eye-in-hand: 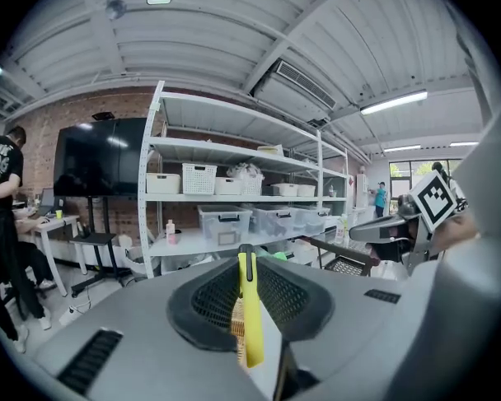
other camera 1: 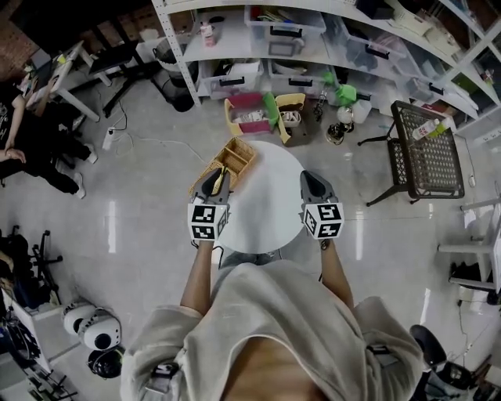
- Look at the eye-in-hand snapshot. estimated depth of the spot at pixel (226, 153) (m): 1.03
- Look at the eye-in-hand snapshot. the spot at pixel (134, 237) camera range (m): 1.14
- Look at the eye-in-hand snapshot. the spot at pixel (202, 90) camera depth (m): 1.37
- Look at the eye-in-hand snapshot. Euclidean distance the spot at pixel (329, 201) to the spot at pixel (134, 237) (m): 3.21
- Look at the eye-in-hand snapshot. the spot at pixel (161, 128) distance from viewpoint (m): 1.21
